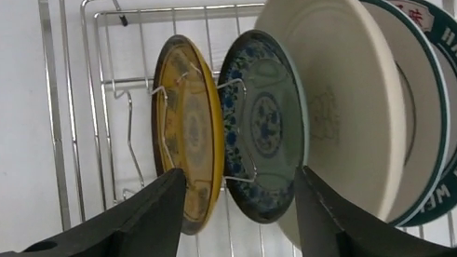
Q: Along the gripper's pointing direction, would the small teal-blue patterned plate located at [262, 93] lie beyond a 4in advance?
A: yes
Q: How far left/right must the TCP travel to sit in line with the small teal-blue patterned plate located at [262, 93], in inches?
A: right 0.5in
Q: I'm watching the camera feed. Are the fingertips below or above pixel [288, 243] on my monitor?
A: above
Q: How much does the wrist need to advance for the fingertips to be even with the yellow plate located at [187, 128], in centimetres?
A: around 9.5cm
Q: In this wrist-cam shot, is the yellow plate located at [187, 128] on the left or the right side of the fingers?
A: left
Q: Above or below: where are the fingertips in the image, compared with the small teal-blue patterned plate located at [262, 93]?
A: below
